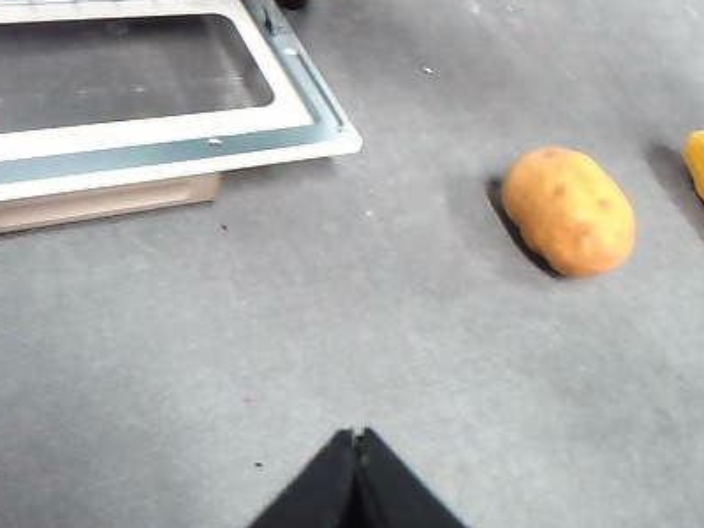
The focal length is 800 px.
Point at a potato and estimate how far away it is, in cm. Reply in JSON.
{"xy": [571, 210], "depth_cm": 46.4}
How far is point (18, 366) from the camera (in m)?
0.375
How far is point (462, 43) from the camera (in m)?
0.624
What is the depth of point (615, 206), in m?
0.468
